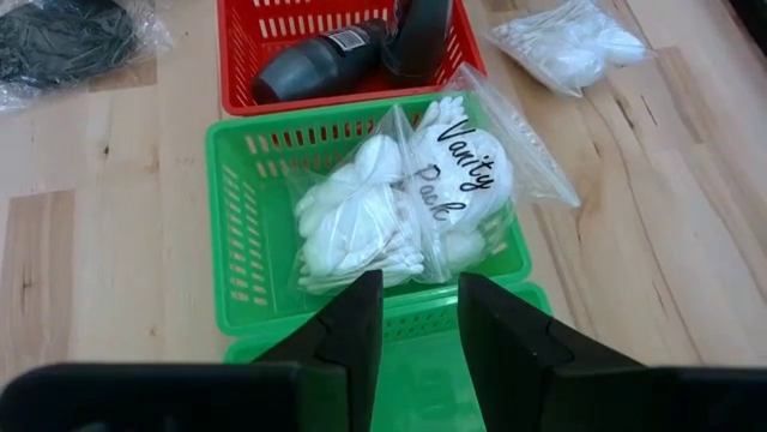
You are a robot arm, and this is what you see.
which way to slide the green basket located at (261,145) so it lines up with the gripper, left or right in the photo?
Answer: Right.
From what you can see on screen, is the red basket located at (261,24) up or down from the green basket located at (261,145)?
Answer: Up.
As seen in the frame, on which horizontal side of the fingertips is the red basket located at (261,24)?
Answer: Left.
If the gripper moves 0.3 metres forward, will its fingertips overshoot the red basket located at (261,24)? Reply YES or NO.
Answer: YES.
